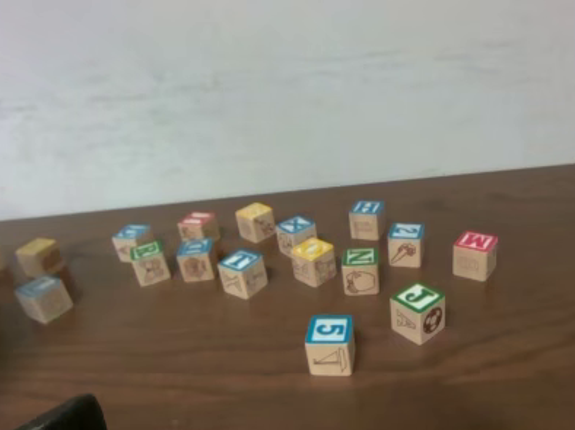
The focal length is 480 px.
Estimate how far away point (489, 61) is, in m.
0.541
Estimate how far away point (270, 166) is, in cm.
60.5
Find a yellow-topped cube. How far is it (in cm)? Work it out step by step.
Position in the image: (313, 254)
Endpoints: (310, 240), (317, 286)
Size in pixels = sqrt((317 - 310)**2 + (286 - 240)**2) = 47 px
Actual size ~ 4.2 cm
Distance from the camera = focal length * actual size / size in pixels = 480 * 4.2 / 47 = 42.9 cm
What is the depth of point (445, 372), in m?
0.324
